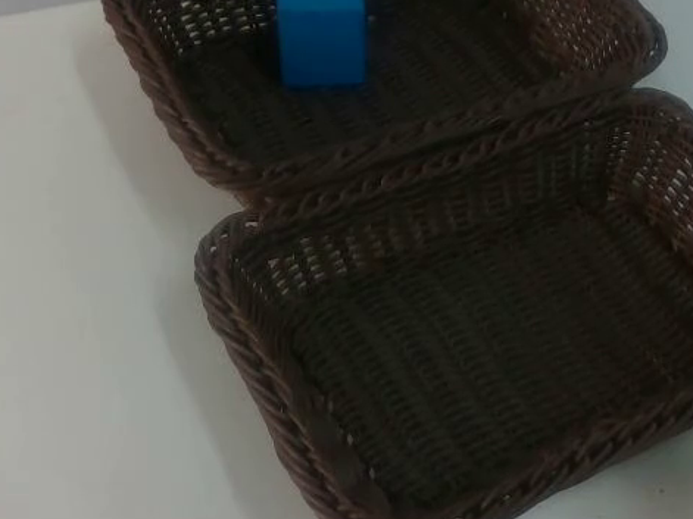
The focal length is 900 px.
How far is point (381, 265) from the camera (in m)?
0.489
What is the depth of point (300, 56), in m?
0.535
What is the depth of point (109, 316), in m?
0.476
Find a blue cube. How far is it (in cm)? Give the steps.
Position in the image: (322, 21)
Endpoints: (278, 38), (365, 38)
Size in the image = 365 - 278 = 87 px
Physical size: about 5.0 cm
Distance from the camera = focal length * physical size / size in the image = 900 * 5.0 / 87 = 51.7 cm
